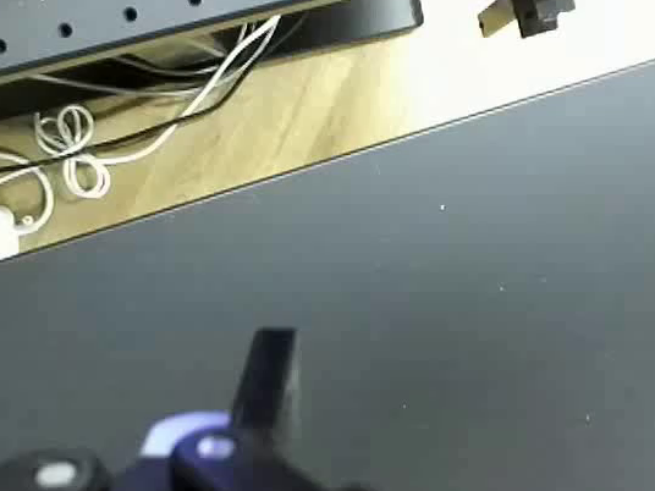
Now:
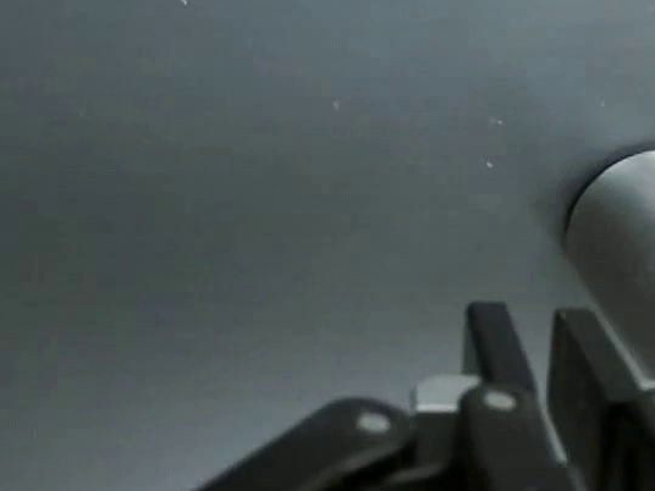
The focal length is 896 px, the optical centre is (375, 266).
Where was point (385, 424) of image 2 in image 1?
on the gripper
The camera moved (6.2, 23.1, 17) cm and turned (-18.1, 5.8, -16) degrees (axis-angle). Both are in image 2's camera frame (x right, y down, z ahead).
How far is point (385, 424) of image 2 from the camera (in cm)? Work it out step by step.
Same point in image 1: it moves with the camera, so can't triangulate
Estimated depth ≈ 12.0 cm
